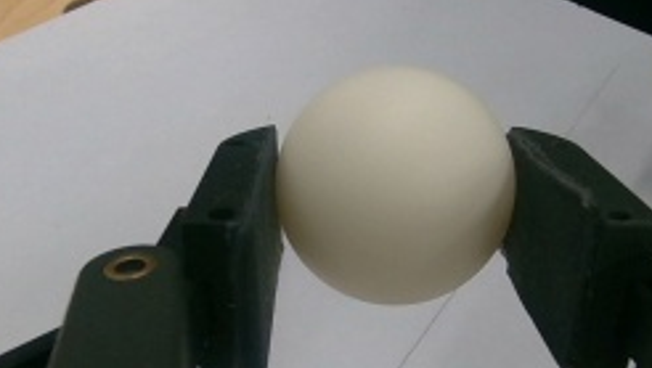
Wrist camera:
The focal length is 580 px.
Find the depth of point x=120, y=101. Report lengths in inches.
~13.0 in

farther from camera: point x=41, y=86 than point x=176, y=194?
yes

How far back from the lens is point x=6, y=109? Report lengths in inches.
~12.6 in

